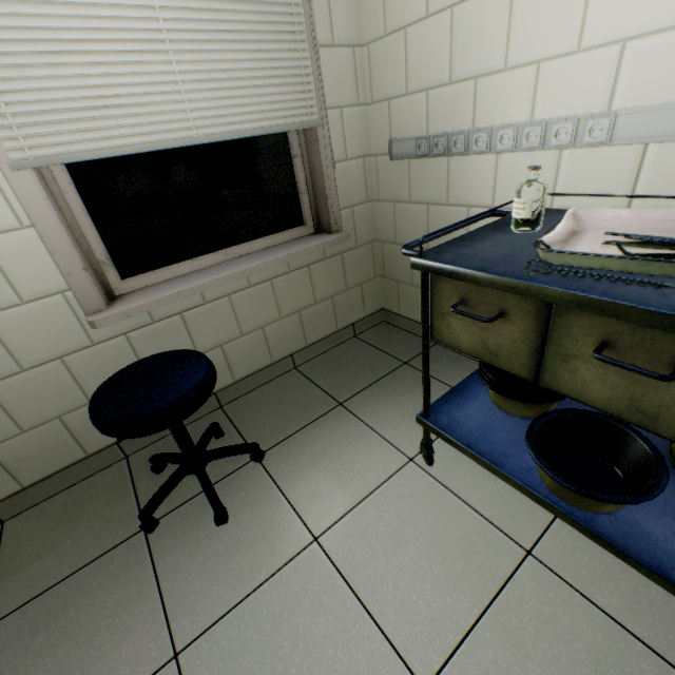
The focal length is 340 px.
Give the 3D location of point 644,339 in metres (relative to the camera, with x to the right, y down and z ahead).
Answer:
(0.58, 0.00, 0.63)

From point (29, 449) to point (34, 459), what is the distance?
0.18 feet

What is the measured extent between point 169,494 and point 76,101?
1.47 m

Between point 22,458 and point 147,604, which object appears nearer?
point 147,604

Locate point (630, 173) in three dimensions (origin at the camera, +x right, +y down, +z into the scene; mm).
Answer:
(974, -546, 1123)

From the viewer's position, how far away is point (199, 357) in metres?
1.32

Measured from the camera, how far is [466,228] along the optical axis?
1.68m

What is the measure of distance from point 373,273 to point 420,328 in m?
0.49

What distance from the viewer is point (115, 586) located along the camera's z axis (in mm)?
1177

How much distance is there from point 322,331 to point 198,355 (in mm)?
1007

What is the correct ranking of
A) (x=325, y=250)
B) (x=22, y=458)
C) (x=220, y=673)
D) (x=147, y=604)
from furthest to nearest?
(x=325, y=250) → (x=22, y=458) → (x=147, y=604) → (x=220, y=673)

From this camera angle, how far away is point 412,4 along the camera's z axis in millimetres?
1452

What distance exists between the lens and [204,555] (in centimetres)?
123

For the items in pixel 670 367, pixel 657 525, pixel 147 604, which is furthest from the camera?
pixel 147 604

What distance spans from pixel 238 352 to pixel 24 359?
889mm

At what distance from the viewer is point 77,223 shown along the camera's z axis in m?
1.37

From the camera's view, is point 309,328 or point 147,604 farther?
point 309,328

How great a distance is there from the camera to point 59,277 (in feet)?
4.34

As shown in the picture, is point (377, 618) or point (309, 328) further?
point (309, 328)

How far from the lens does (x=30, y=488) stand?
149 cm

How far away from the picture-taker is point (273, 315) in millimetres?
1961

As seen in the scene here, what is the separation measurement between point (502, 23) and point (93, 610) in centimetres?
250

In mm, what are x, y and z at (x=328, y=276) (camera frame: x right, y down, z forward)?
(-56, -378, 2104)
